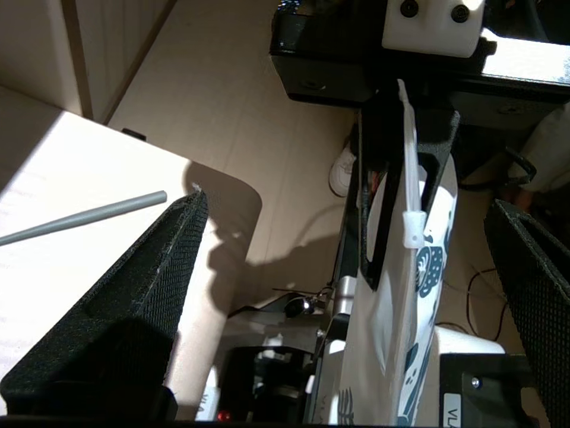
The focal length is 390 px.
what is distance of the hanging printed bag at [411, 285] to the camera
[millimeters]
Estimated at 122 mm.
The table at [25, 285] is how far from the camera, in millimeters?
Close to 310 mm.
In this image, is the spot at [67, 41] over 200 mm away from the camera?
Yes.
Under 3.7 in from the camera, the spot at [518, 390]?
No.
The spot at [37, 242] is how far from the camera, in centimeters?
Close to 32.5 cm.
